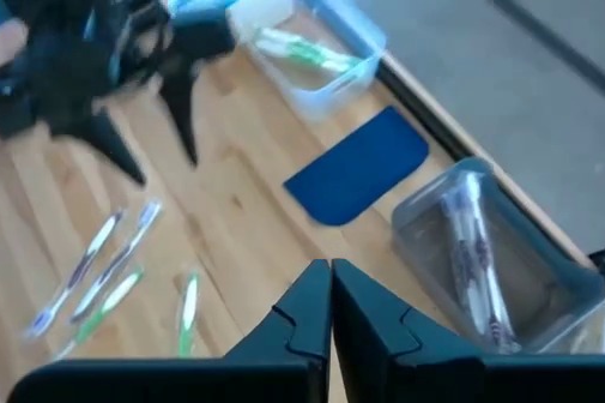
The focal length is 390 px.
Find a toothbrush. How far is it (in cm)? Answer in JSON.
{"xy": [40, 325], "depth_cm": 50.6}
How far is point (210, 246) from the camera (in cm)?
52.4
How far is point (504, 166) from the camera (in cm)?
139.3
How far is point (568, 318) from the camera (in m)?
0.395
